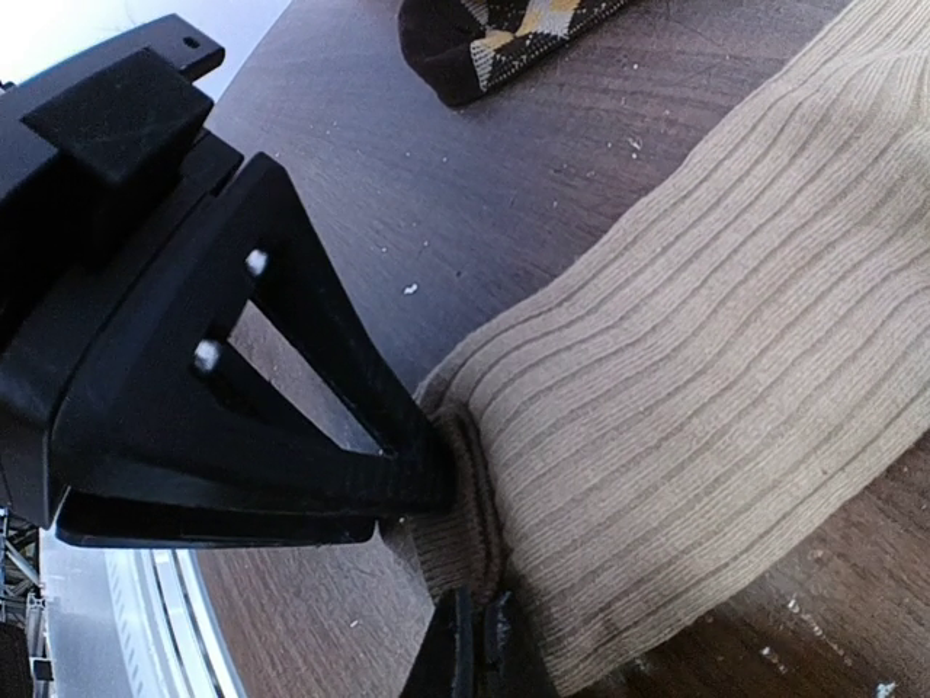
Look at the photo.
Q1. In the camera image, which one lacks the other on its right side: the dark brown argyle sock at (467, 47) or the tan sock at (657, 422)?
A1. the tan sock

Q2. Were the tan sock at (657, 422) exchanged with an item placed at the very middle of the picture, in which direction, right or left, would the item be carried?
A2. right

